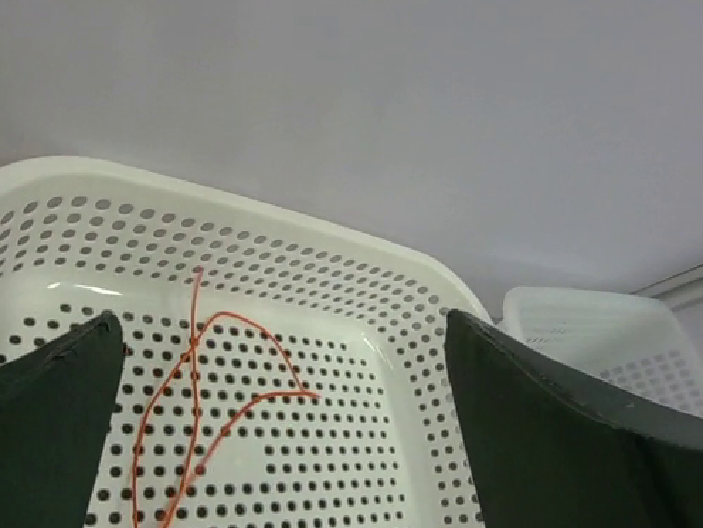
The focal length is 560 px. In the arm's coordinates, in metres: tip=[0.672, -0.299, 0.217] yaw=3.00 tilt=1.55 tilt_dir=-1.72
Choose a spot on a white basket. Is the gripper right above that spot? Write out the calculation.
White basket: at (345, 494)
Where the gripper would land: (67, 483)
Error right in the image ≈ 0.173 m
Error up in the image ≈ 0.024 m
Image right, in the arm's axes = (cos(yaw), sin(yaw)) = (cos(3.00), sin(3.00)) = (-0.990, 0.141)
Image up, in the arm's axes = (-sin(yaw), cos(yaw)) = (-0.141, -0.990)
Move = error right * image right + error up * image up = 0.173 * (-0.990, 0.141) + 0.024 * (-0.141, -0.990) = (-0.175, 0.001) m
Target = tip + move = (0.672, -0.299) + (-0.175, 0.001) = (0.497, -0.298) m
Distance to move = sqrt((-0.175)^2 + 0.001^2) = 0.175 m
Lined up (within 0.02 m)? 0.175 >= 0.02, so no
